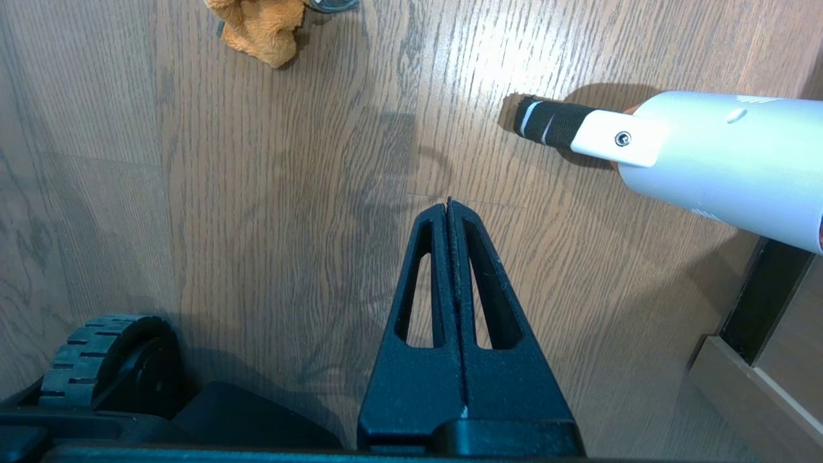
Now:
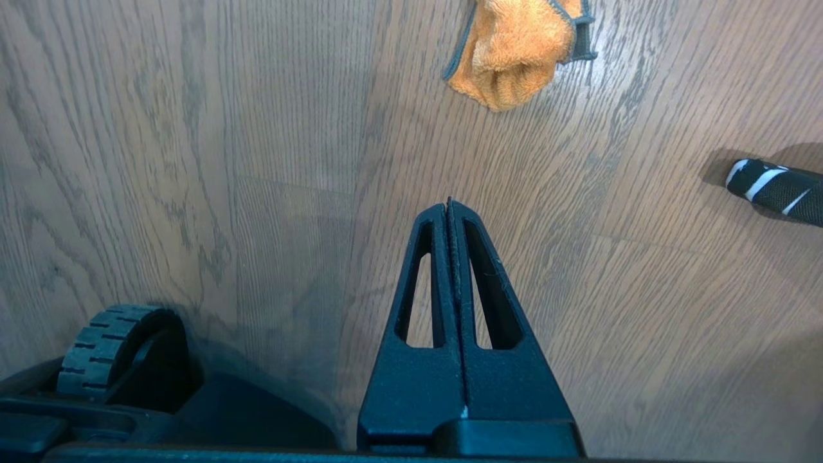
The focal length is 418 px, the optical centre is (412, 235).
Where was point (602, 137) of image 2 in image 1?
[392, 88]
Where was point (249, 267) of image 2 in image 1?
[73, 252]
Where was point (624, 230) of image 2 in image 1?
[437, 187]
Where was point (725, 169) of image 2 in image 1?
[523, 115]
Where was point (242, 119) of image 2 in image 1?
[33, 91]
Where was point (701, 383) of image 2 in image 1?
[557, 353]
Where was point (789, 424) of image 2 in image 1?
[657, 393]
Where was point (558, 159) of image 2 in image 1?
[354, 115]
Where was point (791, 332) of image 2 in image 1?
[633, 290]
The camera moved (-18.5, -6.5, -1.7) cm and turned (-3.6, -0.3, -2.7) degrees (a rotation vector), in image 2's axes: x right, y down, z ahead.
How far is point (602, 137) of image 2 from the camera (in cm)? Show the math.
Match in image 1: (392, 88)
Lens distortion: small
With the camera's turn undone = (392, 88) rotated by (3.6, 0.3, 2.7) degrees = (401, 57)
Shift in x = 401 - 602 = -201 px
Pixels from centre = 401 - 412 = -11 px
Depth = (focal length * move right - pixels from centre * move ahead) / shift = (418 * (-18.5) - (-11) * (-1.7)) / (-201) = (-7733 - 18.7) / (-201) = -7751.7 / (-201) = 38.6 cm
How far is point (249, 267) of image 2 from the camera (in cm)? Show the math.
Match in image 1: (73, 252)
Lens distortion: small
With the camera's turn undone = (73, 252) rotated by (3.6, 0.3, 2.7) degrees = (77, 210)
Shift in x = 77 - 249 = -172 px
Pixels from centre = 77 - 412 = -335 px
Depth = (focal length * move right - pixels from centre * move ahead) / shift = (418 * (-18.5) - (-335) * (-1.7)) / (-172) = (-7733 - 569.5) / (-172) = -8302.5 / (-172) = 48.3 cm
